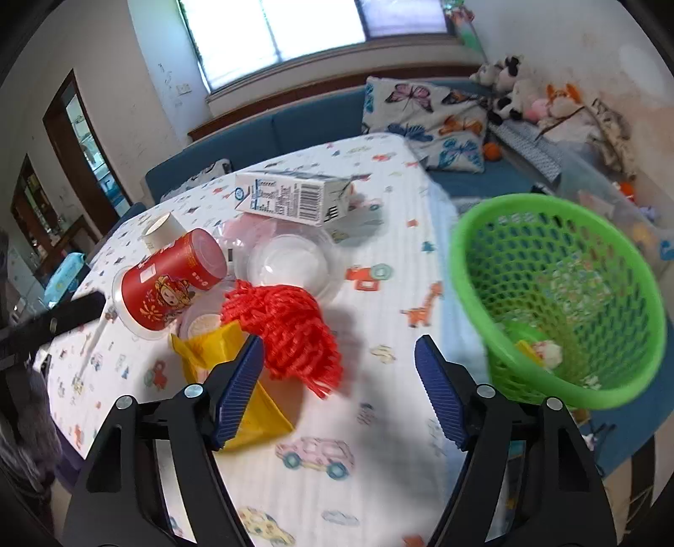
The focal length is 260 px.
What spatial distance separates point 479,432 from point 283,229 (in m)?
0.231

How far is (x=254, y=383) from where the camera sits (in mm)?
98

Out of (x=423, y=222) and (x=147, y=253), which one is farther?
(x=147, y=253)

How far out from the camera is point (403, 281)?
0.724 feet

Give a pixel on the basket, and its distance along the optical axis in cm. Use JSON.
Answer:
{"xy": [560, 295], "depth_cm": 28.1}

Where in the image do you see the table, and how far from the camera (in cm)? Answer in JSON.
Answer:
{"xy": [379, 421], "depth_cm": 14.5}

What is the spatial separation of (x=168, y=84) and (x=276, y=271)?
1.938 m

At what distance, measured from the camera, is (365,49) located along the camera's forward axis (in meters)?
1.334

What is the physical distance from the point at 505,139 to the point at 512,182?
263 millimetres

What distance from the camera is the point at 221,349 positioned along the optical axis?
0.141 m

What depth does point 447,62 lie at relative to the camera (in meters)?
1.244

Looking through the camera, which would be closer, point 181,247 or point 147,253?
point 181,247

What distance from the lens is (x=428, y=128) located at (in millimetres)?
953

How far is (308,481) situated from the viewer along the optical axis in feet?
0.409

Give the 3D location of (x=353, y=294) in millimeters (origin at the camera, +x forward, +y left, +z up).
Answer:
(226, -12, -20)

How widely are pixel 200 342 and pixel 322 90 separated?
157.4 centimetres

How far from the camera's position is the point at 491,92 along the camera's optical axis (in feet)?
2.924

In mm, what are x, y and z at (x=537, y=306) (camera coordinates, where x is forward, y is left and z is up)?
(327, -321, -58)

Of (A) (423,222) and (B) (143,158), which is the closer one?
(A) (423,222)
